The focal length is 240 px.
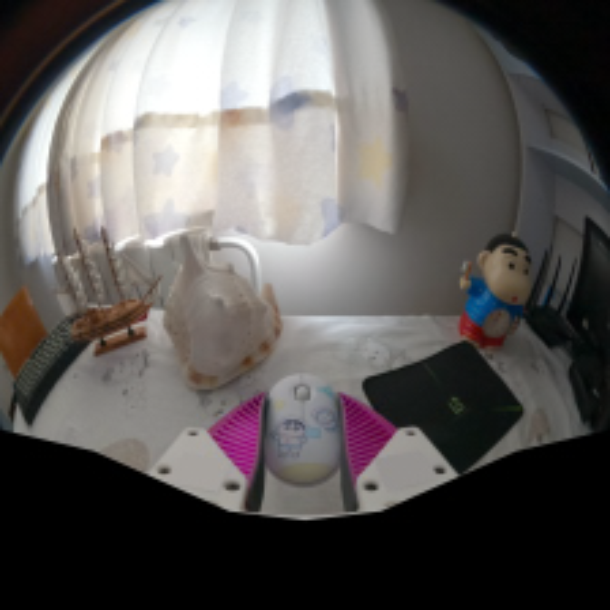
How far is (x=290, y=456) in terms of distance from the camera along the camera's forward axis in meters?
0.098

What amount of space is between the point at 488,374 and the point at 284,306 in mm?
592

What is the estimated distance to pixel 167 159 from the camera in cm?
43.6

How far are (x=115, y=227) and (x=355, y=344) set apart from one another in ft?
2.364

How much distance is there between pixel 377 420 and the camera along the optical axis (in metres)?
0.108

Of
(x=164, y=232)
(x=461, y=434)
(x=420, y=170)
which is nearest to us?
(x=461, y=434)

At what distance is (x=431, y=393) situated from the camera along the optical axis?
0.300m

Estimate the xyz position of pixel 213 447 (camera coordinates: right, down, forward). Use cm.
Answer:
(-3.8, 6.1, 8.1)

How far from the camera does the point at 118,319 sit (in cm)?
32.2

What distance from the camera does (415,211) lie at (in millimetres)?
549

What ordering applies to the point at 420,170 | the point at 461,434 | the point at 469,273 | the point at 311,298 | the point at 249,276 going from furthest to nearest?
the point at 311,298
the point at 249,276
the point at 420,170
the point at 469,273
the point at 461,434

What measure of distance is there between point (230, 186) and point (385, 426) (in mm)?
520

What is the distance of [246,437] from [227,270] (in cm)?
27.3

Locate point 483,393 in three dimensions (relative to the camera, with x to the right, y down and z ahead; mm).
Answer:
(290, 146, 283)

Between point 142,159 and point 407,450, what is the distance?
0.681m

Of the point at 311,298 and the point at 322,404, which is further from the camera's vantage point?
the point at 311,298

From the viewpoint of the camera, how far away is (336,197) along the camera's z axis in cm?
49.7

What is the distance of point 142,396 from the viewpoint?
0.274 metres

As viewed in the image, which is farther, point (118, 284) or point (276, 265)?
point (276, 265)

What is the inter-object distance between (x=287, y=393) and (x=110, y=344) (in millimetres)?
420

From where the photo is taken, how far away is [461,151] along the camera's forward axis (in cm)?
42.7

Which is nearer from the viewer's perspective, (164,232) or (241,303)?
(241,303)

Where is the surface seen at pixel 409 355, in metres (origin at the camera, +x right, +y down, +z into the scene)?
(0.177, 0.087, 0.370)
